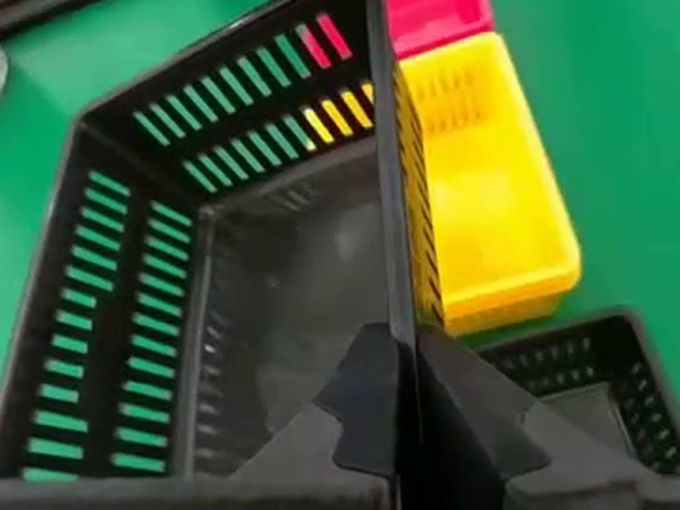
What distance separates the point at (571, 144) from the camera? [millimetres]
Maybe 365 mm.
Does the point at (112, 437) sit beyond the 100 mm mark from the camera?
Yes.
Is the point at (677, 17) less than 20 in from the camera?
Yes.
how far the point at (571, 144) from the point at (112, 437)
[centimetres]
My estimate is 30.5 cm.
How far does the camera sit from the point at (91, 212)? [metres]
It's 0.187 m away.
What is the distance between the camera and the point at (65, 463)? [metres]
The point at (65, 463) sits about 0.156 m away.
